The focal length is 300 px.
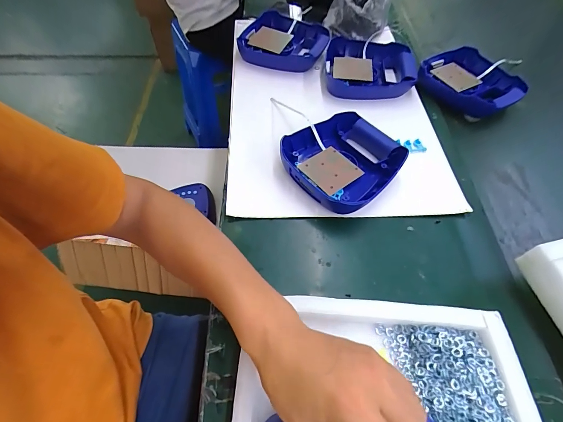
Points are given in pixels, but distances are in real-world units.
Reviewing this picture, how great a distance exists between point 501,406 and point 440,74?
0.600 m

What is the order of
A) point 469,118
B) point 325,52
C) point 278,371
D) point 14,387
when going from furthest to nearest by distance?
1. point 325,52
2. point 469,118
3. point 14,387
4. point 278,371

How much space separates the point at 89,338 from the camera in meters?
0.323

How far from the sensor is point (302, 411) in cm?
22.4

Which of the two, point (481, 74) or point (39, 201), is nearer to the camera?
point (39, 201)

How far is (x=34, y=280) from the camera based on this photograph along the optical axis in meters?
0.261

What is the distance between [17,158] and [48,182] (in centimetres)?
2.9

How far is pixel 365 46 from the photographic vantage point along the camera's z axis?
2.273ft

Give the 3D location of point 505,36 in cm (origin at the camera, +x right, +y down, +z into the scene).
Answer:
(67.0, -52.1, 95.9)

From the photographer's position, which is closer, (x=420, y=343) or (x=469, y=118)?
(x=420, y=343)

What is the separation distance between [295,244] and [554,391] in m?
0.337

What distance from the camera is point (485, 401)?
1.003ft

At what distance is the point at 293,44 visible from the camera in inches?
28.03

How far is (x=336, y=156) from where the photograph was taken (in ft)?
1.659

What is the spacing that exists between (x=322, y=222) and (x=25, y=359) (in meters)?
0.379

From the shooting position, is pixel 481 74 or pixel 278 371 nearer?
pixel 278 371

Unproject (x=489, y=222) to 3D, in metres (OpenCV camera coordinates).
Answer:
(0.318, 0.018, 0.477)

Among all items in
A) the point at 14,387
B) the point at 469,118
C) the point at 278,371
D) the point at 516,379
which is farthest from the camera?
the point at 469,118

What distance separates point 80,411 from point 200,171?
0.834m

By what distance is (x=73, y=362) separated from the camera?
30.9 cm

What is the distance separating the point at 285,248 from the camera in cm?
42.8

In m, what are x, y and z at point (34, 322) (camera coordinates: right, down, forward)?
(-0.228, 0.103, 0.270)

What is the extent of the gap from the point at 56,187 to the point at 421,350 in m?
0.405
